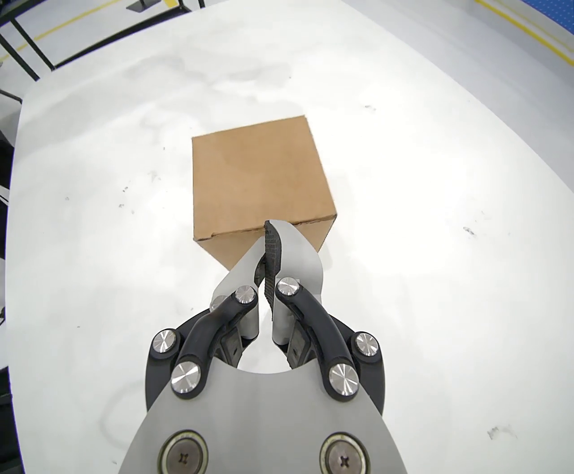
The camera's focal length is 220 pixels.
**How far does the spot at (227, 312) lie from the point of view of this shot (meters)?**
0.080 meters

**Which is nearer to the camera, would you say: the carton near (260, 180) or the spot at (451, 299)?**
The carton near (260, 180)

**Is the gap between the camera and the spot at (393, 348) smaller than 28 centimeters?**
Yes

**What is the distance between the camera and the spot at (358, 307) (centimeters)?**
17.4 centimeters

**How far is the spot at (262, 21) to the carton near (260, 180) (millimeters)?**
403 millimeters

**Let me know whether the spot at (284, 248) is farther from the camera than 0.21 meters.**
No

